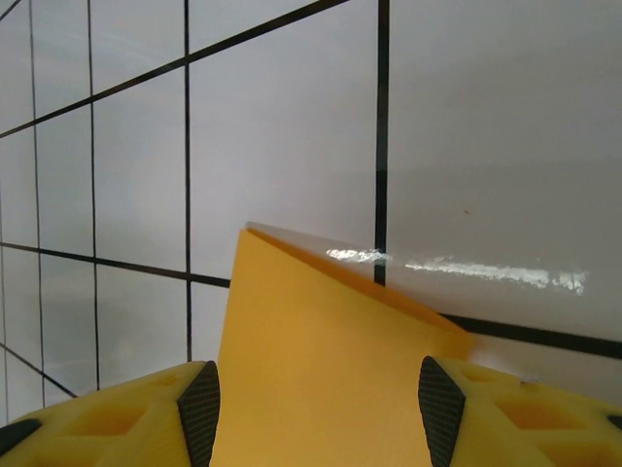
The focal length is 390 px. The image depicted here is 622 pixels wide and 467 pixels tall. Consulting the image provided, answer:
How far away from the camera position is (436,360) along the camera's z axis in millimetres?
85

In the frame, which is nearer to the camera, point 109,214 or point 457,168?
point 457,168

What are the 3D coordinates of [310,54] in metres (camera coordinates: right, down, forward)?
(0.000, -0.063, 0.132)

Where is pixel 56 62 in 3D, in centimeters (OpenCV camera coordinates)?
(-17.8, -12.2, 26.6)

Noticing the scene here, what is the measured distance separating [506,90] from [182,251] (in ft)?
0.483

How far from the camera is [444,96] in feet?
0.343

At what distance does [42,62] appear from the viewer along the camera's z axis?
0.282 meters

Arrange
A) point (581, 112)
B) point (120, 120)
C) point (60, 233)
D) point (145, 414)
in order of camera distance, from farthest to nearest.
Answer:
1. point (60, 233)
2. point (120, 120)
3. point (581, 112)
4. point (145, 414)

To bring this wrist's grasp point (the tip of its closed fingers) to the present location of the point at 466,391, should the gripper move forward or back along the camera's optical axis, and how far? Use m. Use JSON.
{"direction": "back", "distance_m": 0.023}

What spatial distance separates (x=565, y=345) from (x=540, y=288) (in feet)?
0.046

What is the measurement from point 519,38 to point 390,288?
0.242 ft

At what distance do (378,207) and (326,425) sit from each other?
0.077 metres

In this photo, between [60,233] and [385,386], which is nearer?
[385,386]

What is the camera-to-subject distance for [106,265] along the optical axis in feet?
0.761

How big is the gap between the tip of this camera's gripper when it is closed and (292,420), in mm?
61

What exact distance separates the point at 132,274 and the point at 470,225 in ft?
0.595

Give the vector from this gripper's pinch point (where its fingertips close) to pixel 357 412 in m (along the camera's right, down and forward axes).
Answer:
(0.013, 0.022, 0.032)

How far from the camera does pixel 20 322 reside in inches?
13.30

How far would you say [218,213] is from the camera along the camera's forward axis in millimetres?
165

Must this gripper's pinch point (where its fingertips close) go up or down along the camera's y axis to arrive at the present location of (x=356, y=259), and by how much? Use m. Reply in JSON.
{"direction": "up", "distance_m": 0.027}

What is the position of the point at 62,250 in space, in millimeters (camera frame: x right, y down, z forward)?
(-178, 9, 273)

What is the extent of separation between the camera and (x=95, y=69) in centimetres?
23.0

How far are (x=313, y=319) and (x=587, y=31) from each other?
0.108 meters

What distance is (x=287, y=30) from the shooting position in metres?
0.138

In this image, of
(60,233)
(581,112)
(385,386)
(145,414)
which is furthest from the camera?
(60,233)

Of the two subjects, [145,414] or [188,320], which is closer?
[145,414]

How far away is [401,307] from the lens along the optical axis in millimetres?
114
